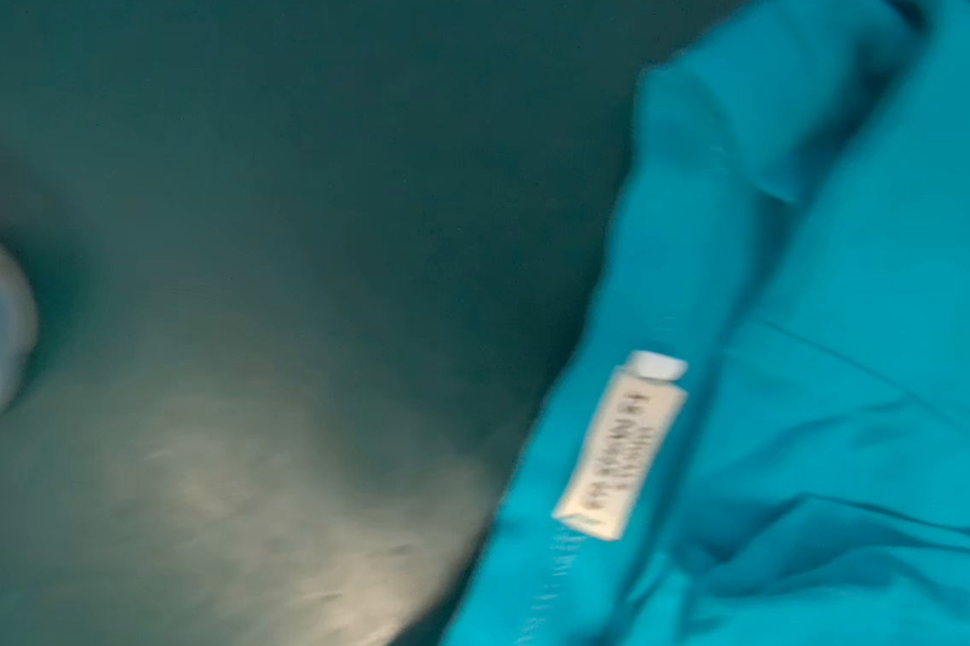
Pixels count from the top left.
1. Figure out the length of the small white sewn-in label @ <638, 407>. Give it in millimetres. Say it as you would aloud.
forty-four millimetres
2. What does the small white sewn-in label @ <638, 407> measure across, in millimetres? Say it as you would aloud.
seventeen millimetres
3. How far does the camera sit from the small white sewn-in label @ <638, 407>, in millimetres? Say it as you would aloud.
one hundred thirty-six millimetres
4. Please determine how far apart the small white sewn-in label @ <638, 407> and the teal t-shirt @ <922, 581> are. Give it in millimetres. Say it as you would aloud.
seventy-two millimetres
